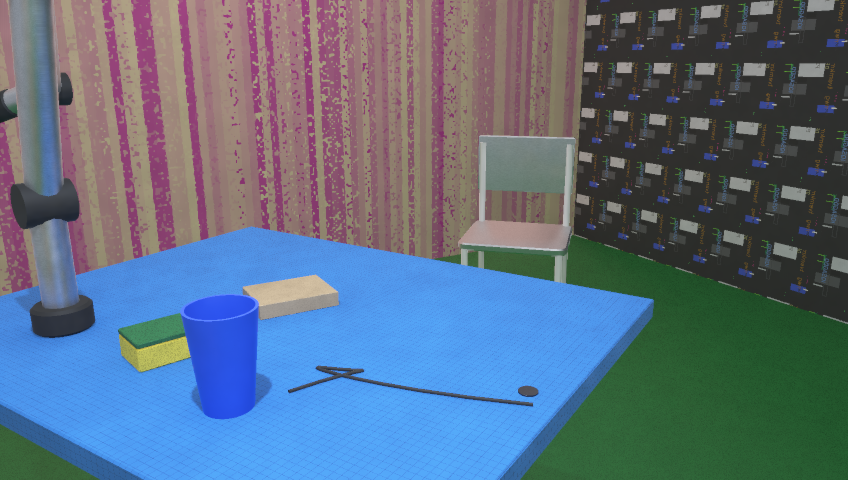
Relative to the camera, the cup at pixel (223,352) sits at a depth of 63.1 centimeters.
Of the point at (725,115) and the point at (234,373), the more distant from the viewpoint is the point at (725,115).
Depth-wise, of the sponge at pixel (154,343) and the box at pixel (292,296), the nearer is the sponge.
